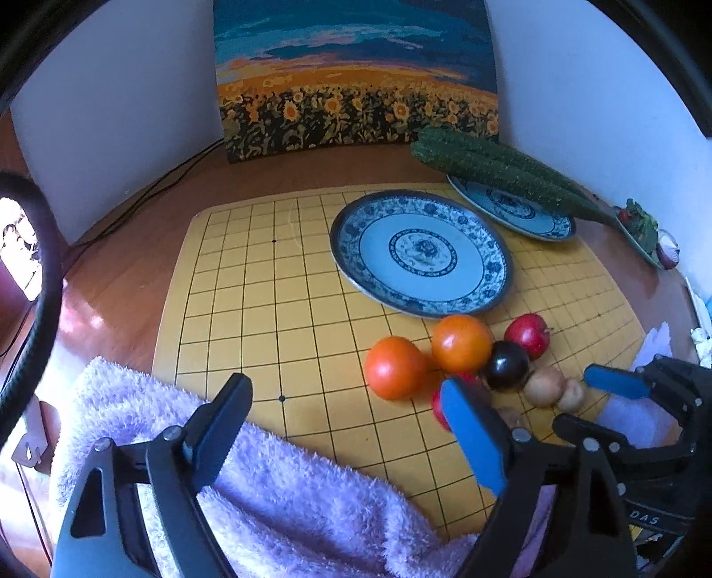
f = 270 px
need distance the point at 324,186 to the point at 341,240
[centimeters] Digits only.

11.6

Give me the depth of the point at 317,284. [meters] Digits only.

0.193

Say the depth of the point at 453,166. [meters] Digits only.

0.245

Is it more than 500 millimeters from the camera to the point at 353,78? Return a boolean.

False

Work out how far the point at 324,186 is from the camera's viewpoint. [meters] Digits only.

0.285

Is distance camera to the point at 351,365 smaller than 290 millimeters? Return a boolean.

True

